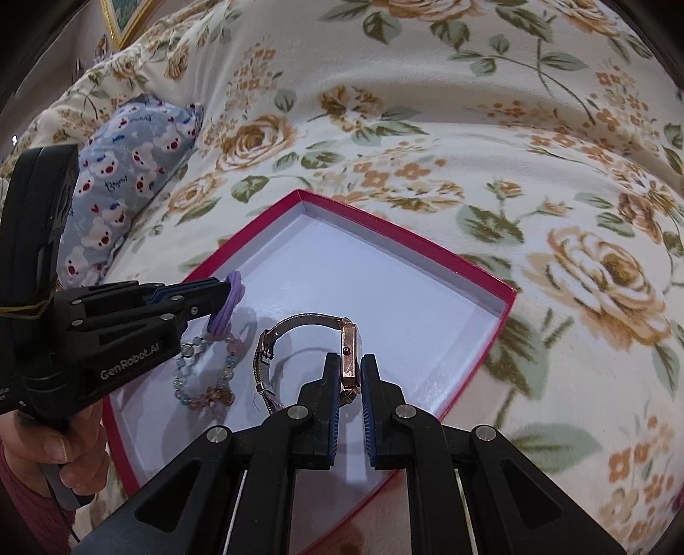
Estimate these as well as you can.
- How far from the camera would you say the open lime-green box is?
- I'd need a view that shows the open lime-green box, and this one doesn't.
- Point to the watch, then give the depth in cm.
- x=347, y=354, 12.4 cm
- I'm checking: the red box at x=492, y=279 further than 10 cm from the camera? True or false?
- True.
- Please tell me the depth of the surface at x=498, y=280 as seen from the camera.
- Depth: 13.7 cm.
